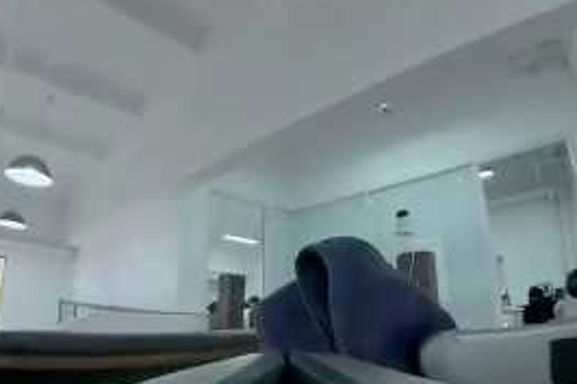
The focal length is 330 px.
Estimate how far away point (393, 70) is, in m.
1.992
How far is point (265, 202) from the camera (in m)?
5.457
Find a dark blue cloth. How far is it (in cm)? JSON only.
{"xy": [352, 304], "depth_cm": 13.3}
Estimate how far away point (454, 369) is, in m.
0.114
